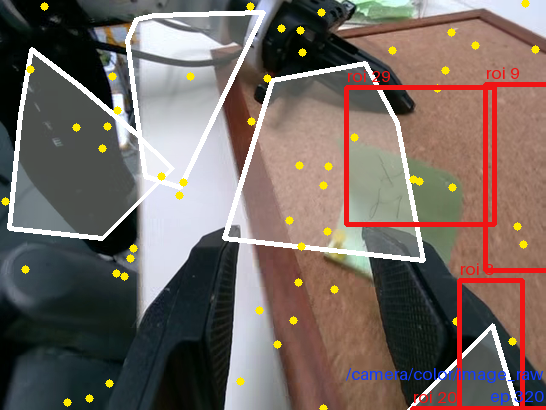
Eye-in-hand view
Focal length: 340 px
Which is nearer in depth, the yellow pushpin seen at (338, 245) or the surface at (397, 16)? yellow pushpin seen at (338, 245)
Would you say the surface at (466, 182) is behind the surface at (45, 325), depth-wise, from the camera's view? no
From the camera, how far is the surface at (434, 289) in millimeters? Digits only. 66
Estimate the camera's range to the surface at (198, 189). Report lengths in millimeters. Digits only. 202
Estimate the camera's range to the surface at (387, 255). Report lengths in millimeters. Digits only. 90
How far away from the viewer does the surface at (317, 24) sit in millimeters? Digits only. 207
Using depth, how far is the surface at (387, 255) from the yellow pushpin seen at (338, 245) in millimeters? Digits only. 68
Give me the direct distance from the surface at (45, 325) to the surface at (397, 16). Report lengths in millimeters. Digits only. 448
